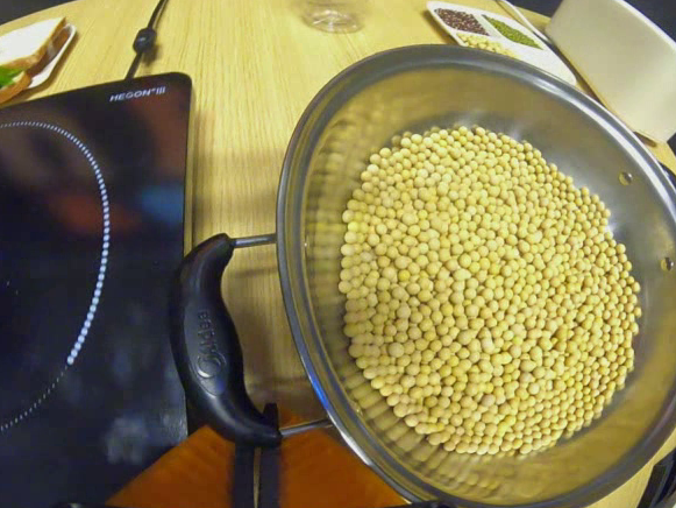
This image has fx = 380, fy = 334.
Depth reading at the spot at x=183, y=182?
Approximately 14.0 centimetres
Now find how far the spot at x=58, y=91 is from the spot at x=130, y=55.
Approximately 7.0 centimetres
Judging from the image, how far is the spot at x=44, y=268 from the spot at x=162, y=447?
Approximately 9.1 centimetres
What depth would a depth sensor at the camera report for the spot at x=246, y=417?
Approximately 10.2 centimetres
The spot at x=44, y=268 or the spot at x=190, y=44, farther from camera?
The spot at x=190, y=44
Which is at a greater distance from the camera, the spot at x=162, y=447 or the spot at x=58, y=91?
The spot at x=58, y=91
